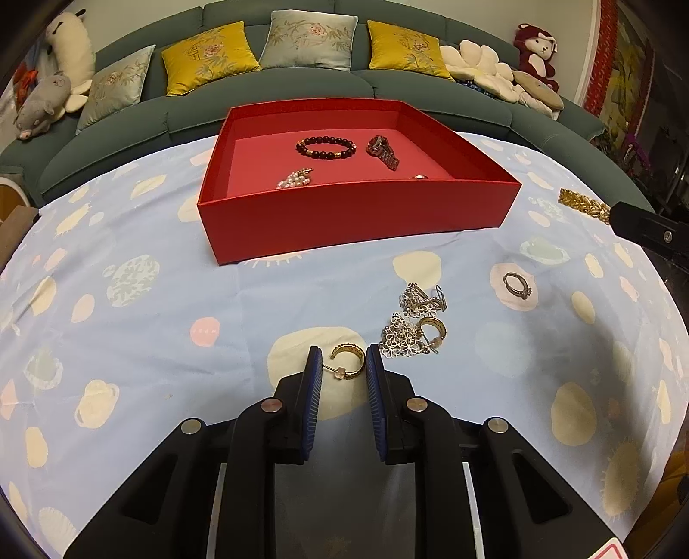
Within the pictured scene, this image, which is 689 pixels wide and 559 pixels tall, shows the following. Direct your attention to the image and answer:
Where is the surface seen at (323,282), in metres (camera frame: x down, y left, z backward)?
(-0.004, 0.013, -0.160)

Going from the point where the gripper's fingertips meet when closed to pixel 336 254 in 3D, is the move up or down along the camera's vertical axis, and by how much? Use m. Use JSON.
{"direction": "up", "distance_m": 0.057}

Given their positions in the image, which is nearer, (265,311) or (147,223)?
(265,311)

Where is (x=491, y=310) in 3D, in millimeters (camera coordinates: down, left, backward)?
(14, -95, -155)

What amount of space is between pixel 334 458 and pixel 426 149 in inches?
13.09

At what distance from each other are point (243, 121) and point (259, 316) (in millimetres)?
278

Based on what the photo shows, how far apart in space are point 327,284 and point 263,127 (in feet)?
0.87

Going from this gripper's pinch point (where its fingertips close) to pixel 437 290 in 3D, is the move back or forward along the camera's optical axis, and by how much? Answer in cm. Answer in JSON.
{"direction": "forward", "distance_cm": 2.6}

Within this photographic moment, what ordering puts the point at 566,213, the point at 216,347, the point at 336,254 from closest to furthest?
the point at 216,347 → the point at 336,254 → the point at 566,213

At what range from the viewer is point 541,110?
1031 mm

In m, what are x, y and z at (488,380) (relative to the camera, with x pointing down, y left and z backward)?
(0.050, -0.078, -0.126)

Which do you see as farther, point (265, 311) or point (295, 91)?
point (295, 91)

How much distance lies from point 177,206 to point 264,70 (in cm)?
103.7

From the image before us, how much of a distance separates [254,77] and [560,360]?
3.636ft

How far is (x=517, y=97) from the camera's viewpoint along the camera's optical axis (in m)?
1.06

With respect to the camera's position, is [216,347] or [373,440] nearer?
[373,440]

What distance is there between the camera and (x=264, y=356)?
128 millimetres

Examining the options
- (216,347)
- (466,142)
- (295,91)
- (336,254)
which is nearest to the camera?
(216,347)

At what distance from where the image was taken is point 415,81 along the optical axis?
2.561 ft

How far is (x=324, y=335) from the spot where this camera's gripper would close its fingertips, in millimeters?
17

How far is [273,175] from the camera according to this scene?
235 mm

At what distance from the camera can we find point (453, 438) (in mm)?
62

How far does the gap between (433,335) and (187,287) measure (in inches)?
6.06

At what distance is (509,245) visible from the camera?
19.9 centimetres

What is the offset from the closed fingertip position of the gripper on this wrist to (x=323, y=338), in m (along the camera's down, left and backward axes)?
(-0.009, 0.012, -0.006)

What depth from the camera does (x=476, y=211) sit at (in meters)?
0.19

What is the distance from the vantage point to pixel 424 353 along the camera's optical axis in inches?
5.33
